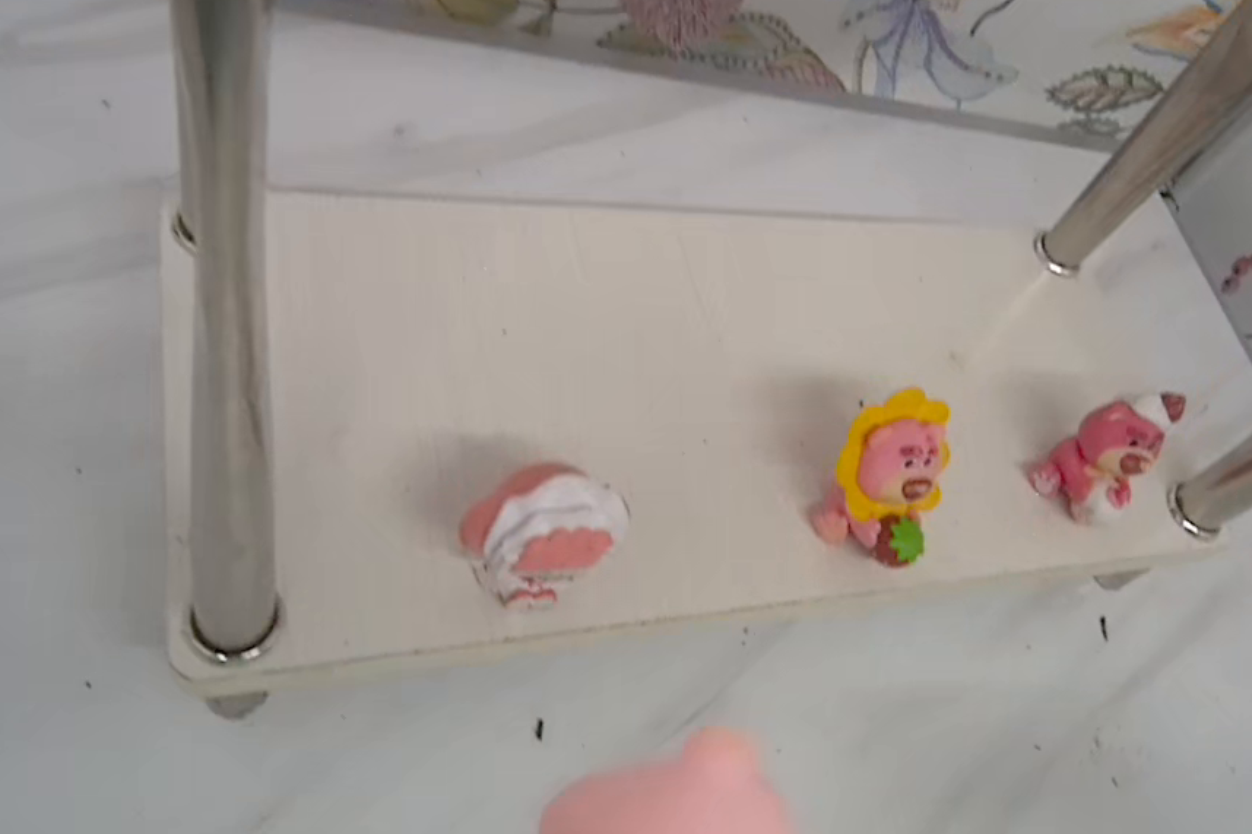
If the robot turned its wrist camera as little as possible so that the dark pink bear at (1100, 462) ended up dead centre, would it turn right or left?
[1] right
[2] left
1
If the white-pink figurine at (545, 528)'s image x-coordinate (increasing rightward) were mistakenly reported using the yellow sunflower-faced figurine at (896, 469)'s, would the value be too large or too small?
[1] too large
[2] too small
1
Splitting the image with a vertical line between the white-pink figurine at (545, 528) and the yellow sunflower-faced figurine at (896, 469), is the white-pink figurine at (545, 528) in the right or left part?
[1] left
[2] right
1
